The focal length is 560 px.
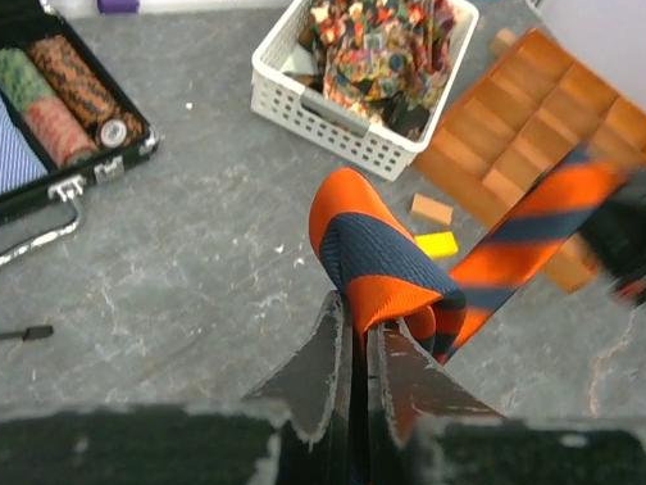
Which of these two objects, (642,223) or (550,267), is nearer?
(642,223)

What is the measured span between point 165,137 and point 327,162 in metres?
0.180

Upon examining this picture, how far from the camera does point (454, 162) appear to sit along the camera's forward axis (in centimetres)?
64.0

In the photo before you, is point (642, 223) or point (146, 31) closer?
point (642, 223)

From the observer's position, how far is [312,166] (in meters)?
0.644

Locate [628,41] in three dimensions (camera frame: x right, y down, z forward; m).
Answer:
(0.487, -0.320, 0.835)

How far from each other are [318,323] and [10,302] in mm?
464

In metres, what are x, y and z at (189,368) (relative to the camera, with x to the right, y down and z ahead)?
(-0.118, 0.112, 0.507)

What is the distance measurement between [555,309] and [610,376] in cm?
9.6

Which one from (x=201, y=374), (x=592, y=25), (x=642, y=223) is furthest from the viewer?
(x=592, y=25)

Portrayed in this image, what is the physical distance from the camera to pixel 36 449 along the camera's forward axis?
0.034 meters

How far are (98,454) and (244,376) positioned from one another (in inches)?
19.56

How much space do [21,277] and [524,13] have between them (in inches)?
33.00

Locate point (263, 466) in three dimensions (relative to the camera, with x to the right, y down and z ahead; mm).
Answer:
(-4, 14, 35)

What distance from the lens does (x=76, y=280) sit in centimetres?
52.0

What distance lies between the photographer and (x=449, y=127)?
0.714 metres

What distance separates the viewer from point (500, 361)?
0.585 meters

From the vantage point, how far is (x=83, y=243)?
537 millimetres

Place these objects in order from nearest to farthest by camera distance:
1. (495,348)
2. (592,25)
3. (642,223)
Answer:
(642,223), (495,348), (592,25)

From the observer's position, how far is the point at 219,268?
0.559 meters

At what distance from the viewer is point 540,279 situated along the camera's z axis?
650mm

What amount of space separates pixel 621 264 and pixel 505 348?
11.79 inches

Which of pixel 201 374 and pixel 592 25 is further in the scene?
pixel 592 25
